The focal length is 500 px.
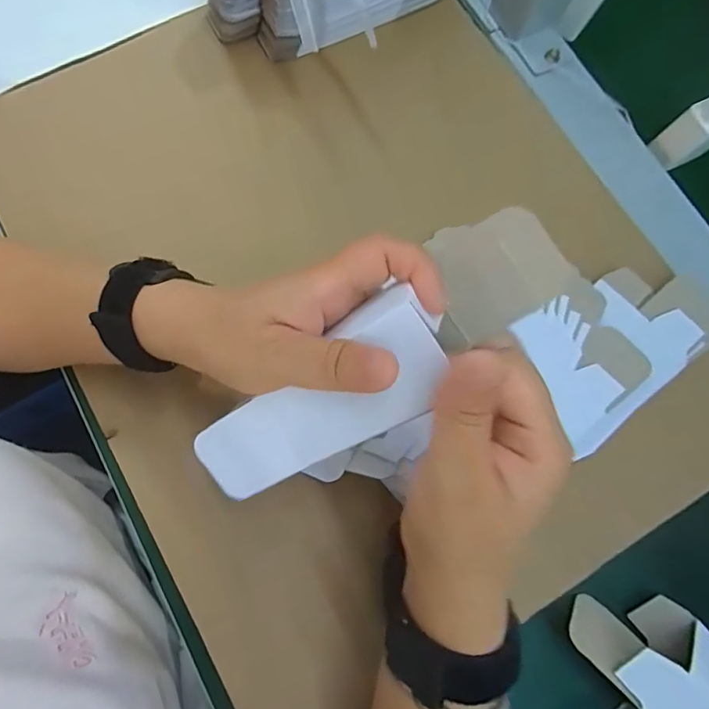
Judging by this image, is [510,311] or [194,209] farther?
[194,209]

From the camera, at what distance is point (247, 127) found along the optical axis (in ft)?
1.266

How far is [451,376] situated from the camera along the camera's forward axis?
0.591ft

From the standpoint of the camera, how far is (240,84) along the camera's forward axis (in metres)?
0.375

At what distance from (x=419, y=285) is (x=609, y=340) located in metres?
0.202

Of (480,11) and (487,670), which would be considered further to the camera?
(480,11)

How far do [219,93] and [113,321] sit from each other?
23.5 cm

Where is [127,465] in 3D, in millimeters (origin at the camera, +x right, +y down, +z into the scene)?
(-145, 69, 294)

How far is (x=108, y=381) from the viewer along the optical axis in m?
0.300

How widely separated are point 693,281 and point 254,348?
12.71 inches

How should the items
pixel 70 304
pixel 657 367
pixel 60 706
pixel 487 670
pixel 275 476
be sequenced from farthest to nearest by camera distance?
pixel 657 367
pixel 70 304
pixel 275 476
pixel 487 670
pixel 60 706

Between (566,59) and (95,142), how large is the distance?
373mm

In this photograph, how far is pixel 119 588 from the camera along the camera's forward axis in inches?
9.73

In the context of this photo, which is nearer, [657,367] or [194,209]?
[657,367]

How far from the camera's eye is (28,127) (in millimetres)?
333

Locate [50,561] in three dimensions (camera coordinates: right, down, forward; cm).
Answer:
(-13.4, 9.0, 20.0)

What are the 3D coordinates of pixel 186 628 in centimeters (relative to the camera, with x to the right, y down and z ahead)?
(-9.9, 15.7, 27.5)

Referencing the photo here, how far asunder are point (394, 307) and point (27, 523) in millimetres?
182

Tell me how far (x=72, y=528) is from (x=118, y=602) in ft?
0.157

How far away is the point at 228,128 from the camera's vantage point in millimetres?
382

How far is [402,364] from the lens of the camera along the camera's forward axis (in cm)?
20.1

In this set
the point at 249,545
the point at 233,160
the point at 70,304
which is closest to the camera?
the point at 70,304

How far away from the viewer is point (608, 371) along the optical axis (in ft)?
1.130
